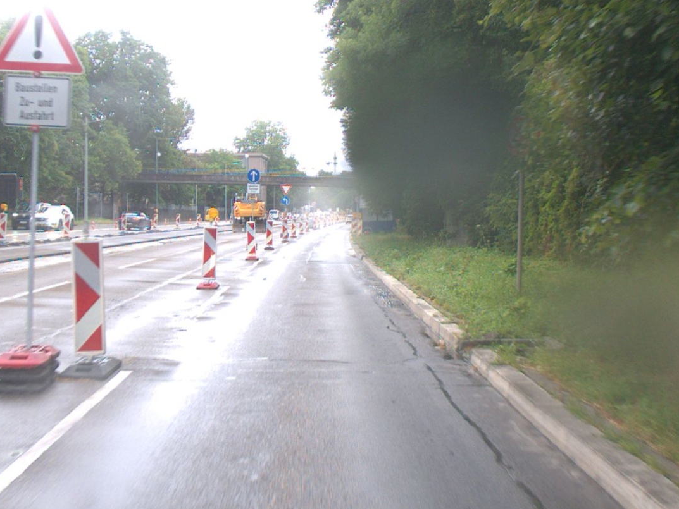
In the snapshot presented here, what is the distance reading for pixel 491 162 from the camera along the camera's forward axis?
3352 cm

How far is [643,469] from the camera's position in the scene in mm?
5850

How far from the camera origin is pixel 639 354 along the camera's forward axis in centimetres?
917

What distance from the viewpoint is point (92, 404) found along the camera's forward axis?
8.17m

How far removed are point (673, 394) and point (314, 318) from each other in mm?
8178

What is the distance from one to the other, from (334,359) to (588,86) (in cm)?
433

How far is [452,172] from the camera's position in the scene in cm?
3344

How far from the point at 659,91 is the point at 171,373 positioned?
5034mm

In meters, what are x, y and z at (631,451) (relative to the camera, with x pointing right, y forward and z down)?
(1.77, 6.23, 1.13)

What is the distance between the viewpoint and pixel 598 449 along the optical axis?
6.42 meters

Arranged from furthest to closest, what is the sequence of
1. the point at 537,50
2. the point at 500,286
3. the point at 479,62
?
the point at 479,62 → the point at 500,286 → the point at 537,50

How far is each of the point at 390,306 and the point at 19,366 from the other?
9330mm

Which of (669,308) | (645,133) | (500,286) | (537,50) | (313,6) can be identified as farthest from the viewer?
(313,6)

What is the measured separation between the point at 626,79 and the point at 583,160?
0.80 meters

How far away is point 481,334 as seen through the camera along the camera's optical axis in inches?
477

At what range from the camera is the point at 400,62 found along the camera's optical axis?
106ft

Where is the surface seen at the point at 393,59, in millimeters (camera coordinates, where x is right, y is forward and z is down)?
(1712, 32095, -5879)

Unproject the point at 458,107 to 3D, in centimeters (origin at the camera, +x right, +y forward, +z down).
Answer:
(386, 3308, -456)

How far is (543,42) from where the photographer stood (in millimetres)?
8553

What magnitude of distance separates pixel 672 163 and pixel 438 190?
32006mm

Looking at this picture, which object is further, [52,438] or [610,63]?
[610,63]

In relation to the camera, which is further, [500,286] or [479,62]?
[479,62]

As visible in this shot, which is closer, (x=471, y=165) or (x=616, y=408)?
(x=616, y=408)
